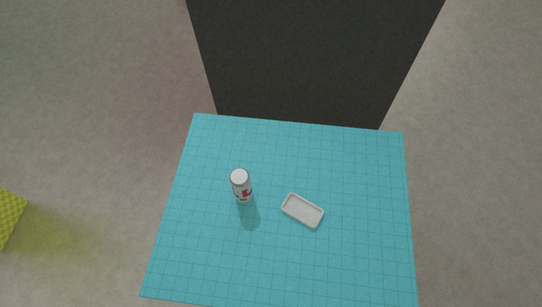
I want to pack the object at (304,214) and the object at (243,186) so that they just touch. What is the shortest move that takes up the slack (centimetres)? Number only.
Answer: 8.9
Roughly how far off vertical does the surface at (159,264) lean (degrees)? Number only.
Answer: 90
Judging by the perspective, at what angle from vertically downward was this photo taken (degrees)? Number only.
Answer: 29
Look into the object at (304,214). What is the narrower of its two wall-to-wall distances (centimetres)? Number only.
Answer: 5.3
